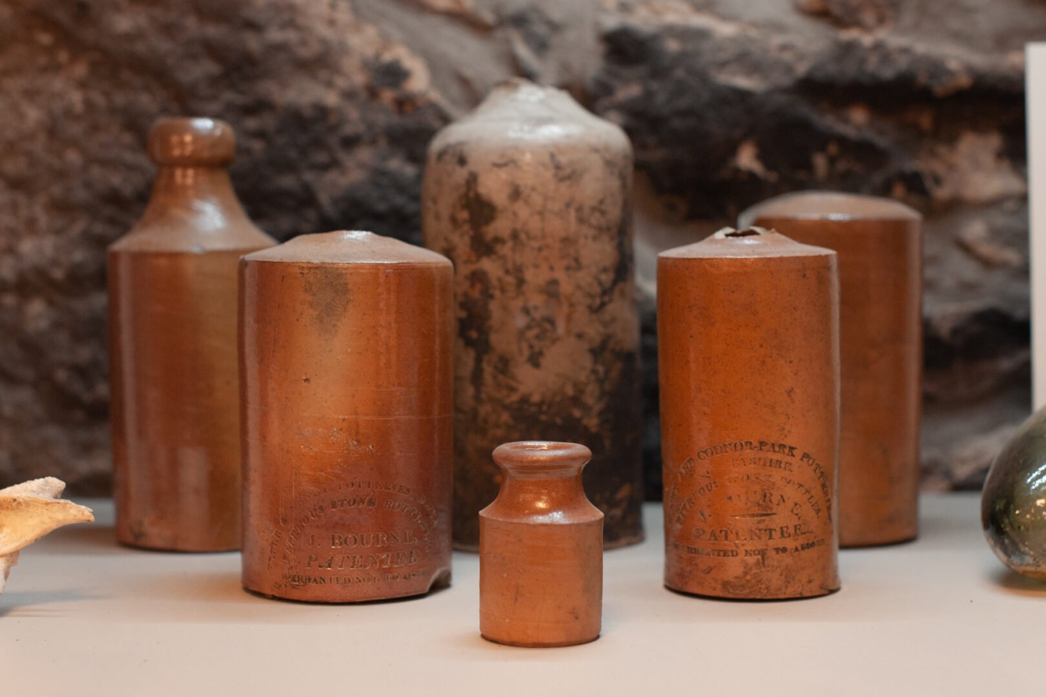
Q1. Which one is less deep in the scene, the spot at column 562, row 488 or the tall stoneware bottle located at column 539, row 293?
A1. the spot at column 562, row 488

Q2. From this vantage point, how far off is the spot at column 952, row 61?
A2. 1151 millimetres

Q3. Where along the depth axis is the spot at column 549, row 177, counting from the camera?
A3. 1028 millimetres

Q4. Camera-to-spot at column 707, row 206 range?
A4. 1170 millimetres

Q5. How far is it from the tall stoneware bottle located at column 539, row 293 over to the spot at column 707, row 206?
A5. 176 millimetres

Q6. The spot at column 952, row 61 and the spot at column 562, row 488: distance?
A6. 418 millimetres

